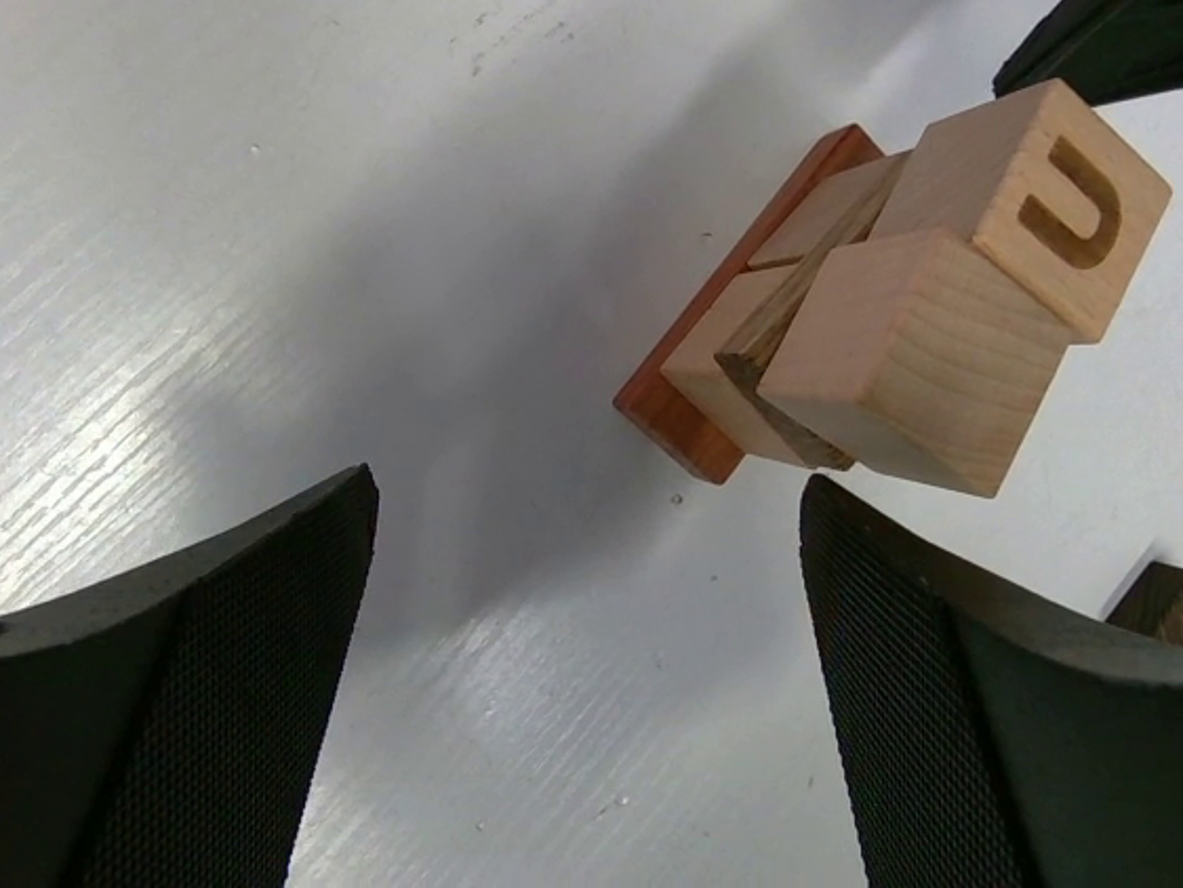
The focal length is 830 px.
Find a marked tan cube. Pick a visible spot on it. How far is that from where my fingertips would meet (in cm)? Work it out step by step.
Where the fingertips would meet: pixel (583, 486), depth ≈ 14.9 cm
Marked tan cube: pixel (916, 360), depth ≈ 11.6 cm
Ahead = object depth - fingertip depth = 11.6 - 14.9 = -3.3 cm
Right of the fingertips ≈ 4.8 cm
Down from the fingertips ≈ -2.2 cm
Distance = √(ahead² + right² + down²) = √((-3.3)² + 4.8² + (-2.2)²) = 6.2 cm
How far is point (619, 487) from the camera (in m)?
0.196
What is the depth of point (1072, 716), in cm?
5.9
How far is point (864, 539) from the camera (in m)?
0.110
